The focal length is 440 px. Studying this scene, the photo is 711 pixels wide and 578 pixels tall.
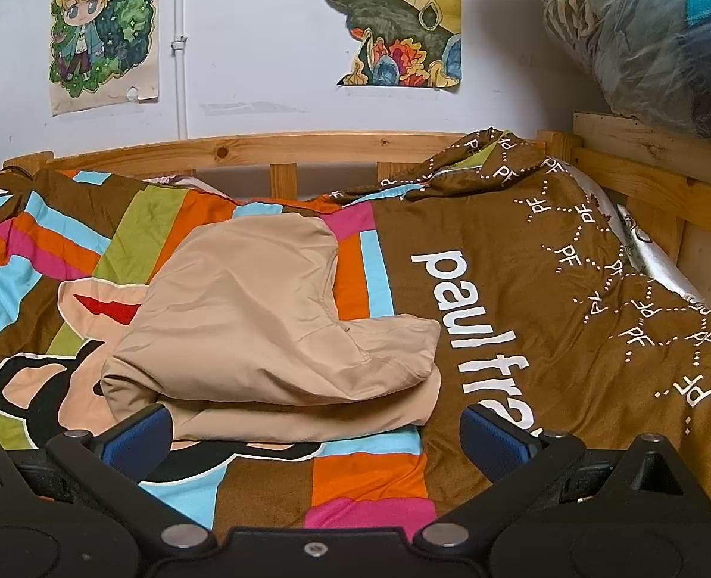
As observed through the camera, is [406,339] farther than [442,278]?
No

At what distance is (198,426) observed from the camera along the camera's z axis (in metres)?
0.32

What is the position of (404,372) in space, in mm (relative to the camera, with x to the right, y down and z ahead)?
(35, 58, 310)

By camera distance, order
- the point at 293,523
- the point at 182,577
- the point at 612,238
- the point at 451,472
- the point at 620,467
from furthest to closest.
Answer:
the point at 612,238 > the point at 451,472 > the point at 293,523 > the point at 620,467 > the point at 182,577

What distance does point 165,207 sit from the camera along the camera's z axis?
635mm

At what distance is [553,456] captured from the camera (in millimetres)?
79

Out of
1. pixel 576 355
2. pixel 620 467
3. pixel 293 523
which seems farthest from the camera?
pixel 576 355

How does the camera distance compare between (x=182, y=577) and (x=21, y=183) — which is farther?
(x=21, y=183)

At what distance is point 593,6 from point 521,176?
0.28 meters

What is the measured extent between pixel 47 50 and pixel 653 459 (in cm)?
104.4

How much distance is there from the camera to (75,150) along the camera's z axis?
74.5 cm

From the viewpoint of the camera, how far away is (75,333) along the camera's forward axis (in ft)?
1.43

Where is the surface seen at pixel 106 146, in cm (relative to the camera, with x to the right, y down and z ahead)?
(-48.9, -28.8, 75.2)

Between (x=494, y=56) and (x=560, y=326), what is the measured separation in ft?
1.88

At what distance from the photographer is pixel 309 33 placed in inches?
27.88

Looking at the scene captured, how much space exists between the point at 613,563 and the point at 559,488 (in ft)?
0.09

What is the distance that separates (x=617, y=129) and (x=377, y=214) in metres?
0.44

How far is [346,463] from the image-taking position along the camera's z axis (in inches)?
11.98

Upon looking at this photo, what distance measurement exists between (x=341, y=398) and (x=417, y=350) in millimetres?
101

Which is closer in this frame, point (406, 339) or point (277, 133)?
point (406, 339)

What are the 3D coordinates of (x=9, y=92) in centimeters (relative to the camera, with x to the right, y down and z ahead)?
(-73.6, -43.6, 67.1)

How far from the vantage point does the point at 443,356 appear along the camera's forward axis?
17.03 inches

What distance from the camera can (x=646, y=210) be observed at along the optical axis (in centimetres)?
53.1
